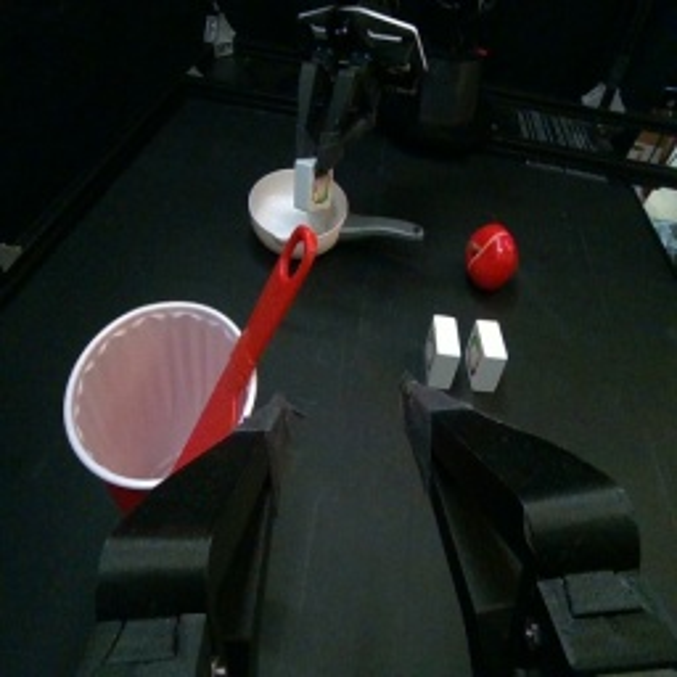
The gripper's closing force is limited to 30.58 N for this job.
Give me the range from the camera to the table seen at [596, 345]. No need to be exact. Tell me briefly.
About 45 cm.
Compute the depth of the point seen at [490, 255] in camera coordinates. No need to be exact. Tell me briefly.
46 cm.
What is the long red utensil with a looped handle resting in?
It is resting in the cup with the white rim.
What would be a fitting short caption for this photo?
Robot grippers at a toy kitchen tabletop
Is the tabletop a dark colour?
Yes, the tabletop is dark.
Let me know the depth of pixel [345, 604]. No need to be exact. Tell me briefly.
Roughly 29 cm.
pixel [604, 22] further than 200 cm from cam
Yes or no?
no
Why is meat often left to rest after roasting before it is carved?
Resting helps the meat keep its juices when it is cut.
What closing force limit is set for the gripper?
30.58 N
